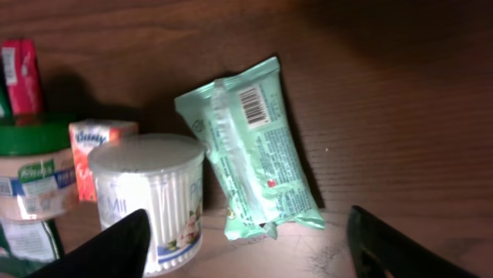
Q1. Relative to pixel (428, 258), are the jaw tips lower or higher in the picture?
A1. higher

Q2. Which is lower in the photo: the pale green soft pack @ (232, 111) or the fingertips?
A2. the fingertips

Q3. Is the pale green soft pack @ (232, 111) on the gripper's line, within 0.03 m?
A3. yep

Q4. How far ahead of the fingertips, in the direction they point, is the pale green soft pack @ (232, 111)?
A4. approx. 10.0 cm

